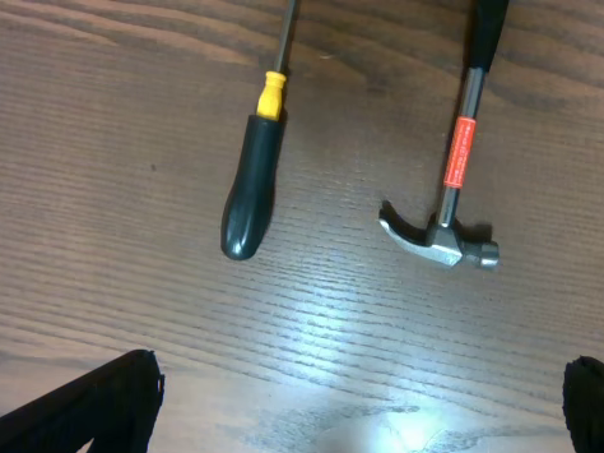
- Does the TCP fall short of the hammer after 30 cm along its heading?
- No.
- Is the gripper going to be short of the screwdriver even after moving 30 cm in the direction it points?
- No.
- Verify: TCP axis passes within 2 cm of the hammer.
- No.
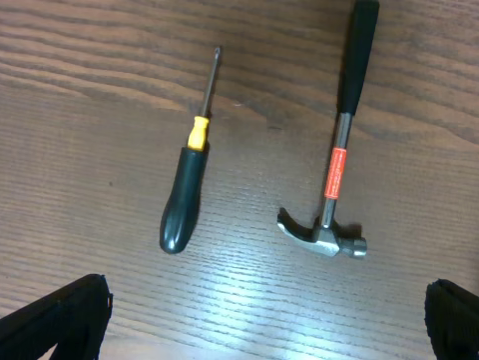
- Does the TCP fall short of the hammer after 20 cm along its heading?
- No.
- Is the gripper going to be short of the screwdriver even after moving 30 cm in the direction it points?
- No.
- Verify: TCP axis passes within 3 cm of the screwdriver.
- No.
